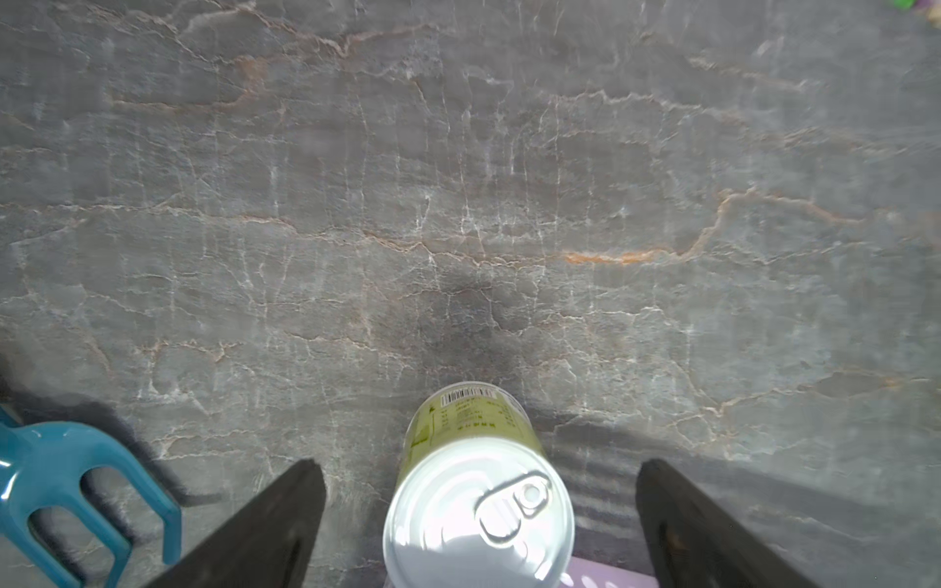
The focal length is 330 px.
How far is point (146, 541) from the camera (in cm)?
17.7
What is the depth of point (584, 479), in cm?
19.8
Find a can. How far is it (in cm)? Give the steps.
Pixel: (482, 517)
Edges: (397, 484), (563, 484)
Size in the image = 563 - 397 = 166 px
Real size ≈ 6.5 cm
Distance = focal length * real size / size in the image = 330 * 6.5 / 166 = 12.9 cm
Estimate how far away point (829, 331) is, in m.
0.208
